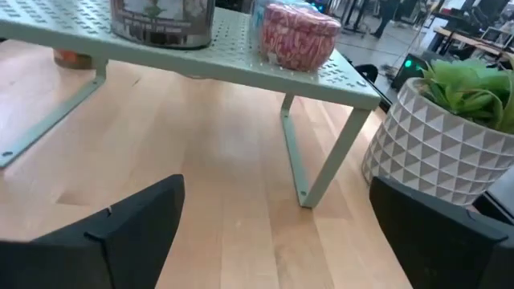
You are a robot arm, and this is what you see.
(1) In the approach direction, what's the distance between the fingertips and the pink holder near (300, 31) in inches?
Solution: 4.2
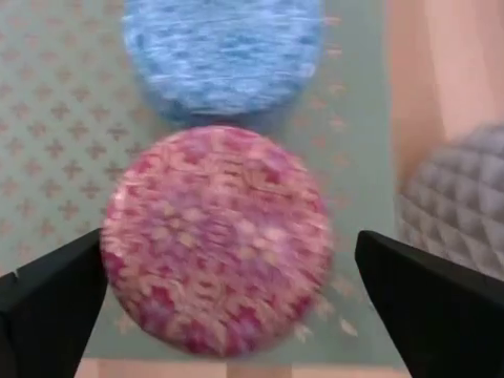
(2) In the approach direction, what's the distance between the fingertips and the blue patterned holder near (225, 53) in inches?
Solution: 0.5
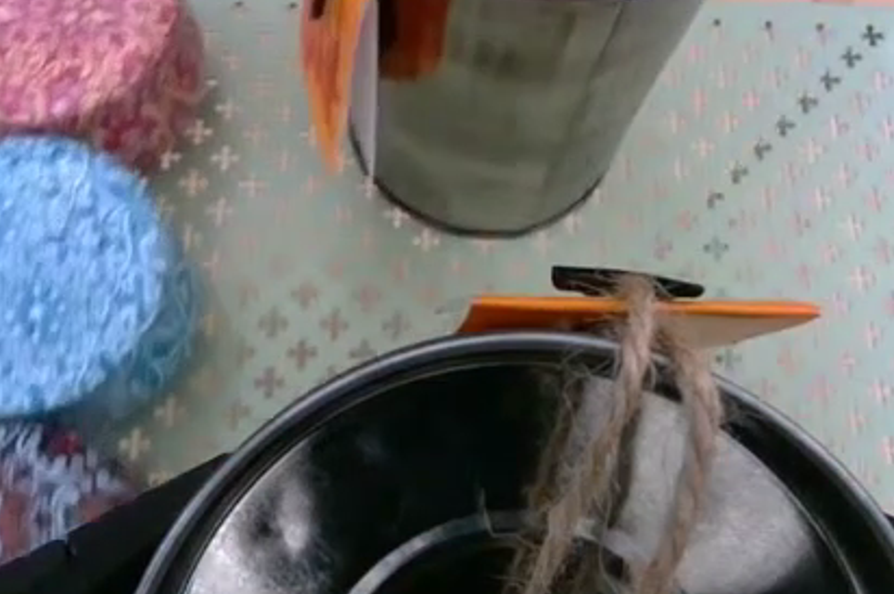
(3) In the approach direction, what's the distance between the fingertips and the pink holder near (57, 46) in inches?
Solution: 3.0
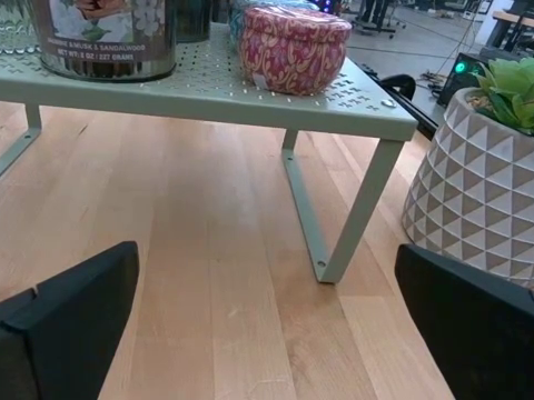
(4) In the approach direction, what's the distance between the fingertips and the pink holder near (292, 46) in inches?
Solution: 4.2
